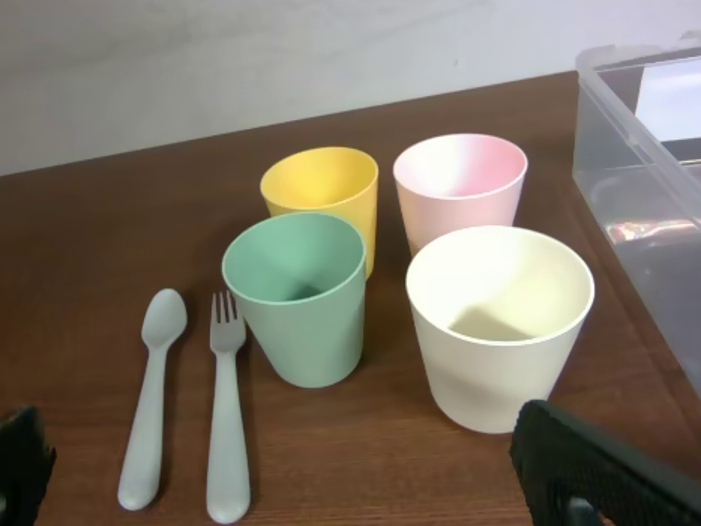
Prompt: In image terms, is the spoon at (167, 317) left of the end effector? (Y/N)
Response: Y

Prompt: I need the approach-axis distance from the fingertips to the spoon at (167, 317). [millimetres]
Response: Around 230 millimetres forward.

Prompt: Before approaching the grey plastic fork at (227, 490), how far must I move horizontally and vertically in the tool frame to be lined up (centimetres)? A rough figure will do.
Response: You'd move 3 centimetres left and 14 centimetres down.

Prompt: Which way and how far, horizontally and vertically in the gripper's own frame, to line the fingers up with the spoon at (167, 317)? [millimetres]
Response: Move 87 millimetres left and 125 millimetres down.

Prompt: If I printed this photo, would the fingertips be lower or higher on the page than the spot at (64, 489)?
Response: The fingertips are higher in the photo.

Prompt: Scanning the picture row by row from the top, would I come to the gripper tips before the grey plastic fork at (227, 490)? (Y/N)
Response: Y.

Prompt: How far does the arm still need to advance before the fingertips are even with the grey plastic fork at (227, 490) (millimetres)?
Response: Close to 98 millimetres.

